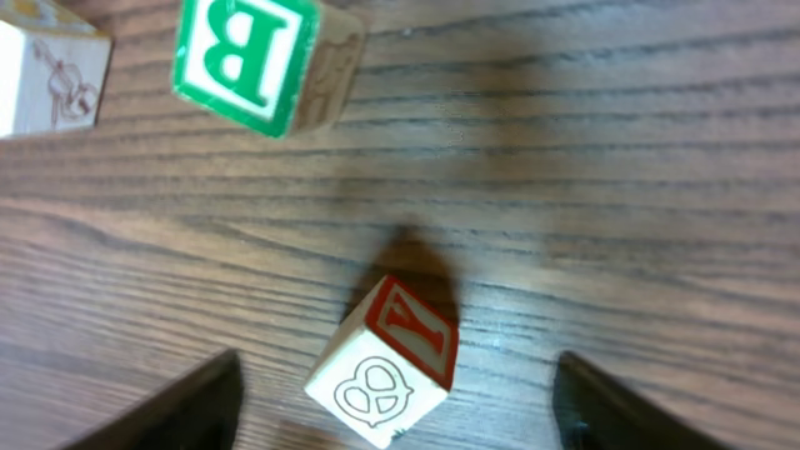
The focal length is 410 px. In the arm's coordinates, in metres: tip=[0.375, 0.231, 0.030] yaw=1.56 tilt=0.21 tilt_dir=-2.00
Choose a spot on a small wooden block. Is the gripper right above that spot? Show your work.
Small wooden block: pixel (56, 50)
Where the gripper would land: (401, 351)
Offset right in the image: about -0.097 m
Offset up in the image: about 0.072 m
Image right, in the arm's axes = (cos(yaw), sin(yaw)) = (cos(1.56), sin(1.56)) = (0.011, 1.000)
Image up, in the arm's axes = (-sin(yaw), cos(yaw)) = (-1.000, 0.011)
Move = offset right * image right + offset up * image up = -0.097 * (0.011, 1.000) + 0.072 * (-1.000, 0.011) = (-0.073, -0.096) m
Goal = tip + move = (0.375, 0.231) + (-0.073, -0.096) = (0.302, 0.135) m
Length of the move = sqrt((-0.073)^2 + (-0.096)^2) = 0.121 m
Lined up (within 0.02 m)? 0.121 >= 0.02, so no
